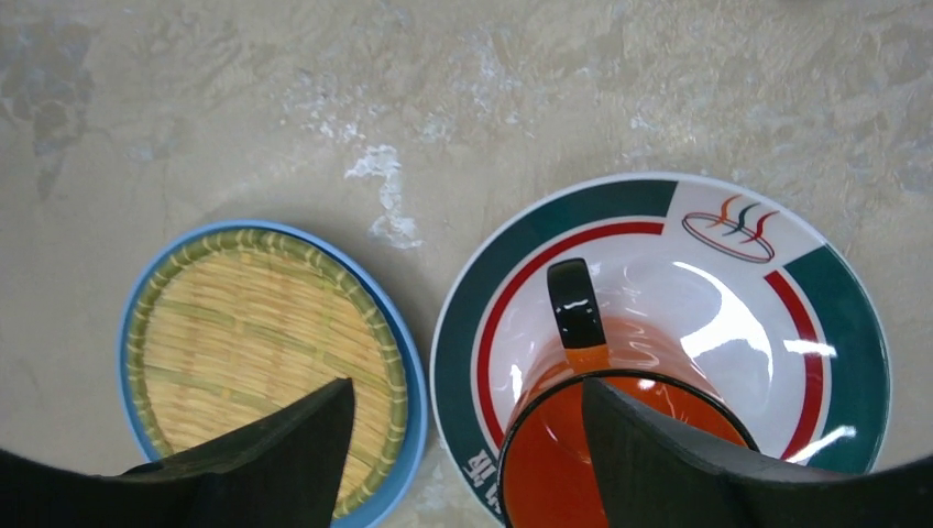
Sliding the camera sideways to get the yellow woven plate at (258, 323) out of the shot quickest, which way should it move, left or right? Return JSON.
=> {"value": "right"}
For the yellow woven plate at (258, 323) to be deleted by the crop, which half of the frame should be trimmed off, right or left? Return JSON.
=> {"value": "left"}
